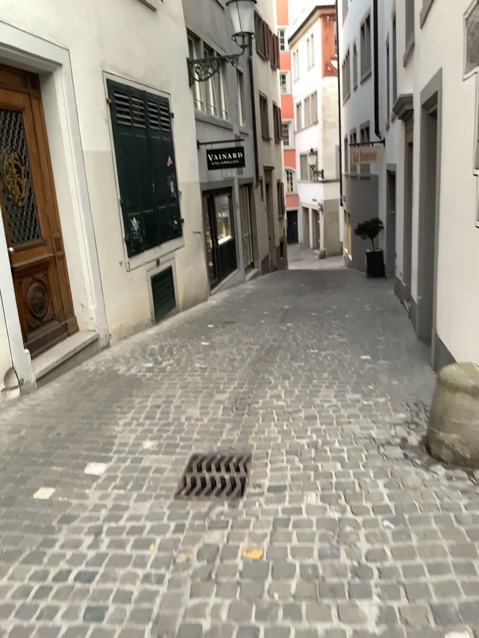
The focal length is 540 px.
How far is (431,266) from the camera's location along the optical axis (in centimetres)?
424

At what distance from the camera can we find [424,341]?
4.89 metres

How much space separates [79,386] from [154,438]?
136 cm

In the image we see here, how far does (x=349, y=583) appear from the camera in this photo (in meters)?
2.07

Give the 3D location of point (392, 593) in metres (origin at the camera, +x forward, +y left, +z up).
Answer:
(1.99, -0.56, -1.03)

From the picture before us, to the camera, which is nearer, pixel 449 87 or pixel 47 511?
pixel 47 511

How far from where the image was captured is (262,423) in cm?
363

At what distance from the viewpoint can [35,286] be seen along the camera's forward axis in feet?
16.3

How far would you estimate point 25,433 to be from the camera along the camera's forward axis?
365 centimetres

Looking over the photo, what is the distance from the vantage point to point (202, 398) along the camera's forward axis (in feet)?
13.7

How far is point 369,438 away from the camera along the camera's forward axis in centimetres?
323

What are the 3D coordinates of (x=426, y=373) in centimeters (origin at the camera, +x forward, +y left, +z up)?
(435, -151, -46)

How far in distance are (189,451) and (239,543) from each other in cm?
103

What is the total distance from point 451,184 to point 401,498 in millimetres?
2197

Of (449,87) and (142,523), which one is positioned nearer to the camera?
(142,523)

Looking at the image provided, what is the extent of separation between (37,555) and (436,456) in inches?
79.8

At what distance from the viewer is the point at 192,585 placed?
214 cm

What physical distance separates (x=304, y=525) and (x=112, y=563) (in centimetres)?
86

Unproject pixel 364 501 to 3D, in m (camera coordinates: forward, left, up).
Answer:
(2.59, -0.60, -0.89)

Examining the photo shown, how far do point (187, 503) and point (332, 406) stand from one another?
1.44 meters
